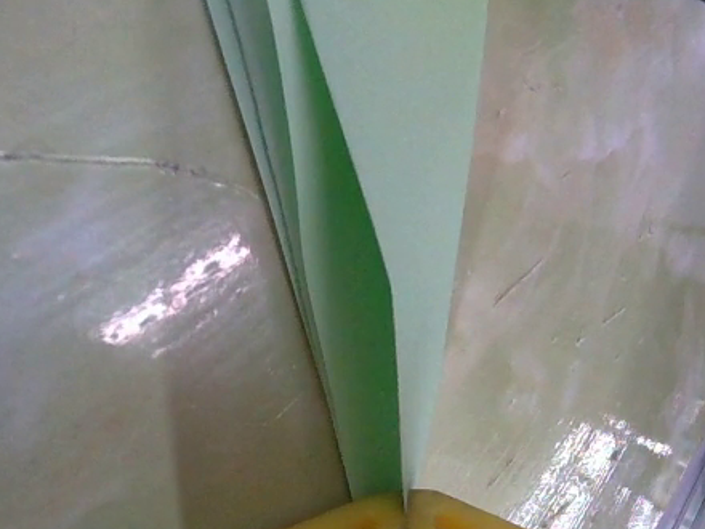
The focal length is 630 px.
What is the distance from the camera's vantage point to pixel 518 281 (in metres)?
0.109

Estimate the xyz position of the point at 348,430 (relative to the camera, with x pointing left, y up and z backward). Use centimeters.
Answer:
(0.0, -2.1, -8.1)

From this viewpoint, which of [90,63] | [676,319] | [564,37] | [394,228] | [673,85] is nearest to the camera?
[90,63]

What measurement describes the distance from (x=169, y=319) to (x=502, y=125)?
0.192ft

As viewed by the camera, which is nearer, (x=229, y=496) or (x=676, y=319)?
(x=229, y=496)

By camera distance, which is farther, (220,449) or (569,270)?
(569,270)

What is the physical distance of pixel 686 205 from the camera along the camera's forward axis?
0.548 feet

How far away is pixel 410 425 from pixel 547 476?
6.8cm

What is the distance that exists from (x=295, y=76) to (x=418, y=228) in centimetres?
2.4

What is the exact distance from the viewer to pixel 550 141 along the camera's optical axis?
4.18 inches

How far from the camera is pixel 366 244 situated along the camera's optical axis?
7.2cm

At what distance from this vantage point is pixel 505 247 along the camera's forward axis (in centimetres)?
10.3

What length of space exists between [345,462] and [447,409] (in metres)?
0.025

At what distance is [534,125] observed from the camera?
0.102 m

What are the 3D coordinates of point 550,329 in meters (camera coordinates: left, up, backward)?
(-0.039, -0.013, -0.121)

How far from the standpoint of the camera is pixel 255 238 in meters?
0.067

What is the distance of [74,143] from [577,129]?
88 mm

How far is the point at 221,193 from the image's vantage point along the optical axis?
0.063 metres

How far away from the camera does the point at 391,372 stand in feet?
0.262

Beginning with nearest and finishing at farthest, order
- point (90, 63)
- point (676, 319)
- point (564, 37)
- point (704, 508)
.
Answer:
point (90, 63), point (564, 37), point (676, 319), point (704, 508)

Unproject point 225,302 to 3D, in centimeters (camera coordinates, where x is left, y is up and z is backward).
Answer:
(1.3, -0.4, -6.6)

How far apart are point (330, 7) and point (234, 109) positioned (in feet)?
0.045

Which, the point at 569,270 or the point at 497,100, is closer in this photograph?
the point at 497,100
